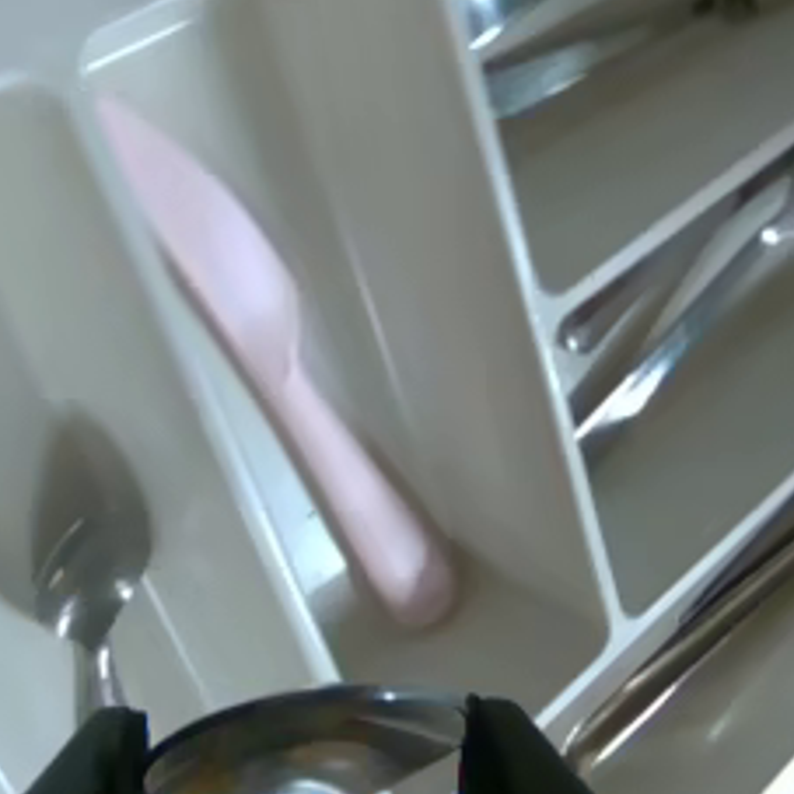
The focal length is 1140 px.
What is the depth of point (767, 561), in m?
0.412
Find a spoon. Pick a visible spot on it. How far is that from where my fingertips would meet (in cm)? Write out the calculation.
Where the fingertips would meet: pixel (303, 761), depth ~ 9.5 cm
Spoon: pixel (89, 519), depth ~ 25.6 cm
Ahead = object depth - fingertip depth = 25.6 - 9.5 = 16.1 cm
Right of the fingertips ~ -5.0 cm
Down from the fingertips ~ 0.2 cm
Total distance = sqrt(ahead**2 + right**2 + down**2) = sqrt(16.1**2 + (-5.0)**2 + 0.2**2) = 16.9 cm
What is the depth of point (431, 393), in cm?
28.9
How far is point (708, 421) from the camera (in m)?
0.356
